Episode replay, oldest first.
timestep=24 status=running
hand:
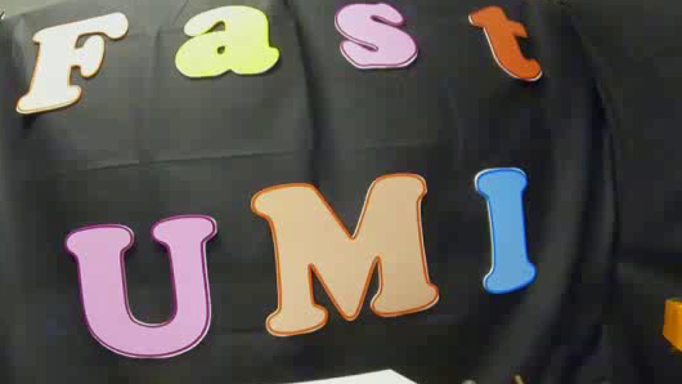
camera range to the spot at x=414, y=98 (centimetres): 85.3
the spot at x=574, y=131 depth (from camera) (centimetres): 91.8
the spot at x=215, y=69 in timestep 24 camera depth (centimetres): 81.6
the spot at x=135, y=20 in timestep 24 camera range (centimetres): 80.8
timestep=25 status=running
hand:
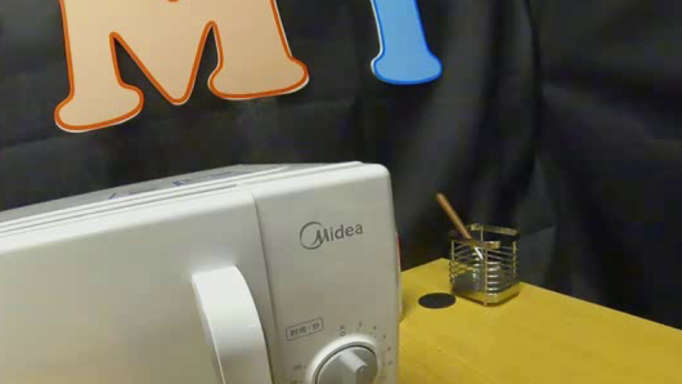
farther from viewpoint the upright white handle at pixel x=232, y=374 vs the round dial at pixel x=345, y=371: round dial
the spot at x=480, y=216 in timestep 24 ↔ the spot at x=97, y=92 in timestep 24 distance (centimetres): 84.2
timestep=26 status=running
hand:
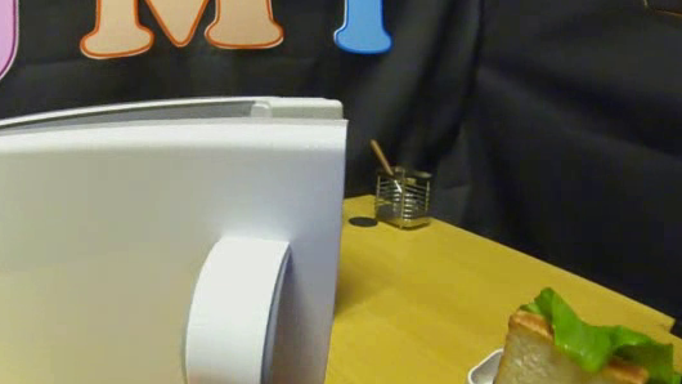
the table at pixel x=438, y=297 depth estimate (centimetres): 47.5
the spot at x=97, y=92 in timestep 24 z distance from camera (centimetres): 73.4
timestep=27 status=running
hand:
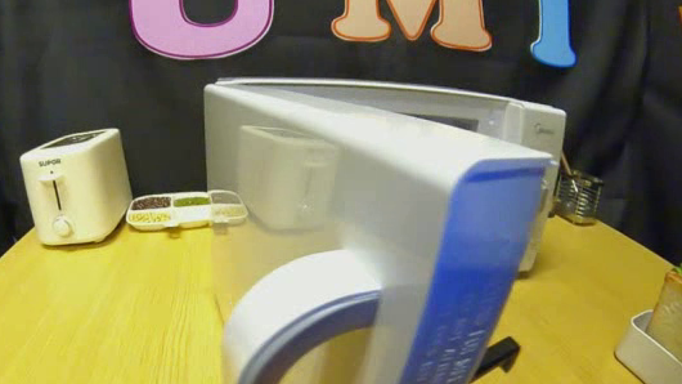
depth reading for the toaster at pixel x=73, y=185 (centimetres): 44.6
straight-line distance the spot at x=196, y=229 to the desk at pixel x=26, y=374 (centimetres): 35.6
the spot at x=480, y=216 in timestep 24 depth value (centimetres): 81.2
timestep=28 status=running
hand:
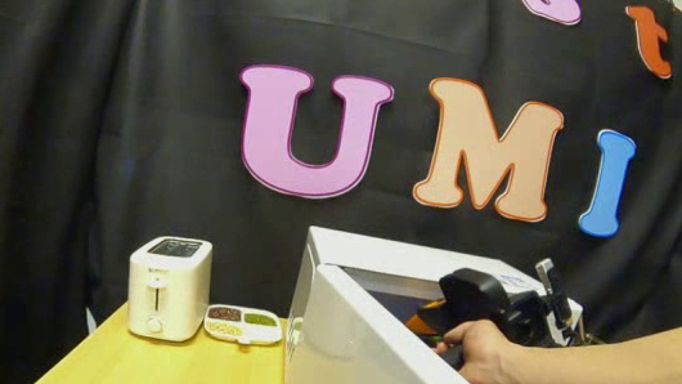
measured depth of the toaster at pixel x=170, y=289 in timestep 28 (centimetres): 56.5
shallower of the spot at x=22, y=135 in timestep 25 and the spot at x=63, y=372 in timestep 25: spot at x=63, y=372 in timestep 25
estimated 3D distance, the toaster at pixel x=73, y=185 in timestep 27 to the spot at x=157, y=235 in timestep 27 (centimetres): 14.6
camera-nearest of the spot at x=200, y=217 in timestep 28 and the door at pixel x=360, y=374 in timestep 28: door at pixel x=360, y=374 in timestep 28
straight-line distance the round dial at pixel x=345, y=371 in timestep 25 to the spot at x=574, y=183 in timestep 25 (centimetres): 80.6
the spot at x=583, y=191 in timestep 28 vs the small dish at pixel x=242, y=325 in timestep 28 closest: small dish at pixel x=242, y=325 in timestep 28
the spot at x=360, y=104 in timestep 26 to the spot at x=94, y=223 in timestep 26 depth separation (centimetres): 70.8
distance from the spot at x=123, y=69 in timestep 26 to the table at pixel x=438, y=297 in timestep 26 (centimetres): 57.5
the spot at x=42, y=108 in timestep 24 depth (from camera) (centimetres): 69.7
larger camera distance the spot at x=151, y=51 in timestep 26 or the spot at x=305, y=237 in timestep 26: spot at x=151, y=51 in timestep 26
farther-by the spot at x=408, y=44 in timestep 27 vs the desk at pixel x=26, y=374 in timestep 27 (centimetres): 51.1
